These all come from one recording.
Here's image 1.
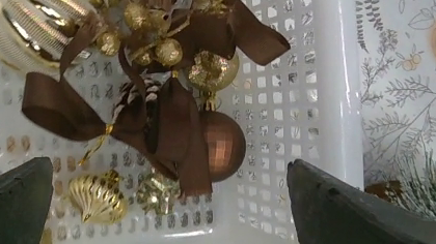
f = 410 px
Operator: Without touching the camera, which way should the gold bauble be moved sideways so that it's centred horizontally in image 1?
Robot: right
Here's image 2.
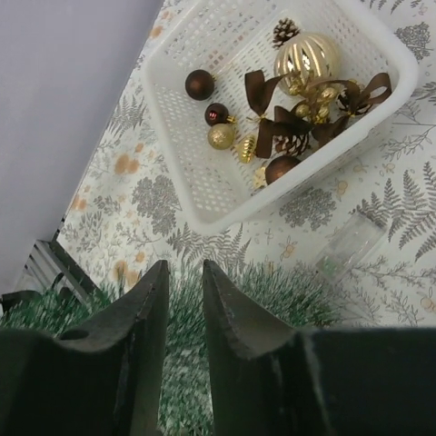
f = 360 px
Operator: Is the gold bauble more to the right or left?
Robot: right
